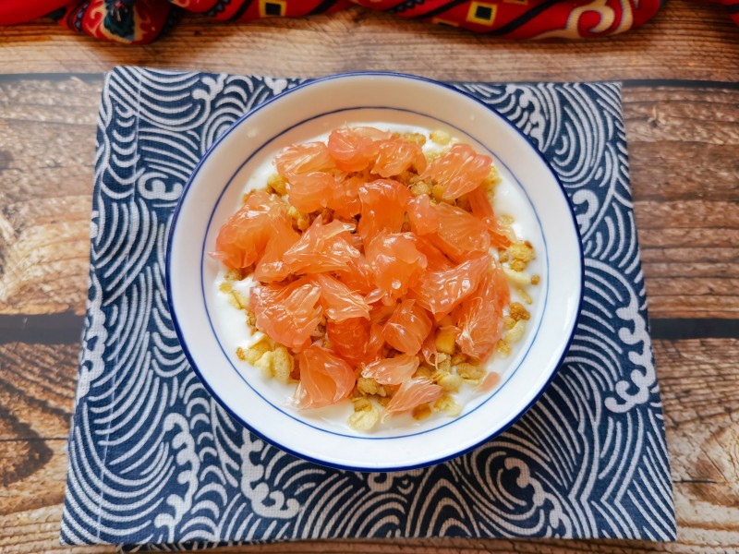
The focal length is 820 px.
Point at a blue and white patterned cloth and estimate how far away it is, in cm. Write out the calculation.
Pixel: (287, 497)
Edge pixels: (84, 340), (657, 386)
Size in the image = √((657 - 84)² + (386 - 340)²) = 575 px
Actual size ≈ 23.1 cm
Distance from the camera = focal length · actual size / size in the image = 820 · 23.1 / 575 = 32.9 cm
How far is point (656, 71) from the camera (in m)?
0.377
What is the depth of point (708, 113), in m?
0.374
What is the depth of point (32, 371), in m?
0.346
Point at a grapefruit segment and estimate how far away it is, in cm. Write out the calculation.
Pixel: (483, 315)
Edge pixels: (471, 355), (498, 265)
Size in the image = √((498 - 471)² + (355 - 265)²) = 94 px
Actual size ≈ 3.5 cm
Distance from the camera = focal length · actual size / size in the image = 820 · 3.5 / 94 = 30.5 cm
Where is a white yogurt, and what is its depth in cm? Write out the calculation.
Pixel: (342, 410)
Edge pixels: (239, 371), (541, 241)
Size in the image = √((541 - 239)² + (371 - 241)²) = 329 px
Actual size ≈ 12.8 cm
Distance from the camera = focal length · actual size / size in the image = 820 · 12.8 / 329 = 31.9 cm
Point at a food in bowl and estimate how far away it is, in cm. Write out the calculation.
Pixel: (378, 274)
Edge pixels: (223, 224), (527, 319)
Size in the image = √((527 - 223)² + (319 - 224)²) = 318 px
Actual size ≈ 12.1 cm
Distance from the camera = focal length · actual size / size in the image = 820 · 12.1 / 318 = 31.2 cm
